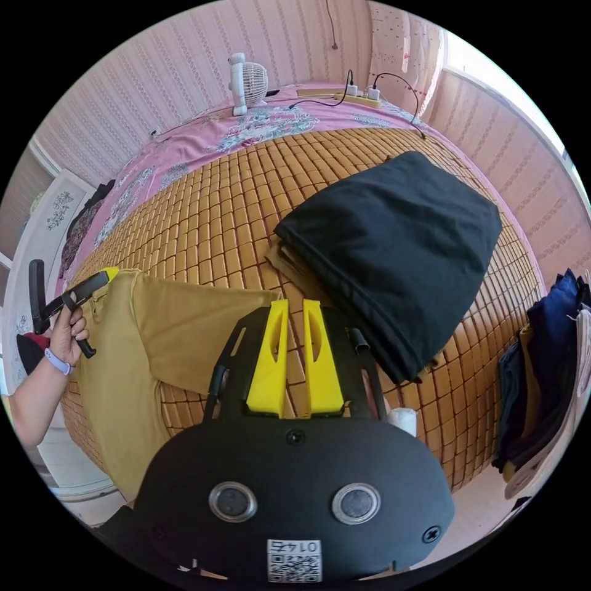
- Of the two, the spot at pixel [245, 160] and the spot at pixel [331, 245], which is closest to the camera?
- the spot at pixel [331, 245]
- Of the two, the spot at pixel [279, 215] and the spot at pixel [295, 357], which one is farther back?
- the spot at pixel [279, 215]
- What depth would a depth sensor at the camera report for the spot at pixel [405, 246]? Measure in inches.
- approx. 6.0 inches
- Please report the distance between the lens and the spot at pixel [176, 366]. Measure in inches.
- approx. 7.4 inches
- How much distance separates the camera from the spot at pixel [332, 397]? Measure in inches.
- approx. 2.4 inches
- Estimate how far the spot at pixel [295, 357] lies from the spot at pixel [331, 245] in the physical scene. Measure in inches.
- approx. 4.8 inches
